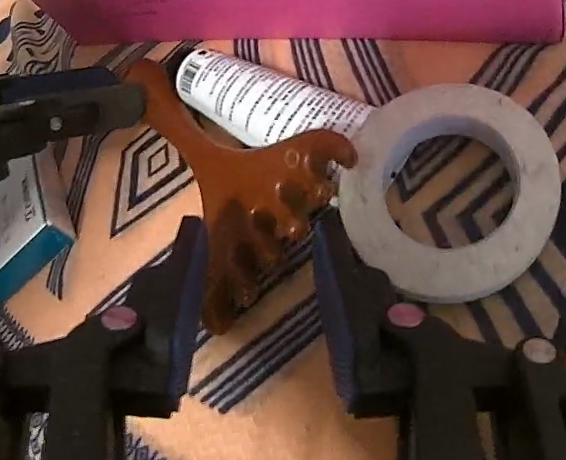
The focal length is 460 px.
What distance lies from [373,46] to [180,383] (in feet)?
0.44

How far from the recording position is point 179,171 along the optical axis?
174 mm

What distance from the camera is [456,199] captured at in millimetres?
120

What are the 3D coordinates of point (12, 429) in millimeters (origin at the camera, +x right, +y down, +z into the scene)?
(-46, 39, 66)

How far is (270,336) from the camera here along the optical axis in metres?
0.13

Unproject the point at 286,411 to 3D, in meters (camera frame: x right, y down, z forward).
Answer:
(0.001, 0.050, 0.118)

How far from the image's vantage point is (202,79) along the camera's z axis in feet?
0.52

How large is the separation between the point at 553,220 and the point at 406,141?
0.151 feet

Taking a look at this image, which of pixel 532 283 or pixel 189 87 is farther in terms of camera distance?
pixel 189 87

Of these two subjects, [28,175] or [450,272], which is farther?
[28,175]

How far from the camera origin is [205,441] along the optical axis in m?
0.12

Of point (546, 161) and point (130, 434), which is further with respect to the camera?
point (130, 434)

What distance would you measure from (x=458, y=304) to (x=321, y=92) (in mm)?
79

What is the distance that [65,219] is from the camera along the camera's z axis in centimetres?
18.4

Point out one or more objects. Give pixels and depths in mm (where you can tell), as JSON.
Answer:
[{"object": "white tube", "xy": [268, 100], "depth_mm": 145}, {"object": "grey tape ring", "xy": [535, 215]}]

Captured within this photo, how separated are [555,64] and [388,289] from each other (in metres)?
0.09

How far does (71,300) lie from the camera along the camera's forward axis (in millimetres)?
168

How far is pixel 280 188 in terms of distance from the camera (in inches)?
4.98
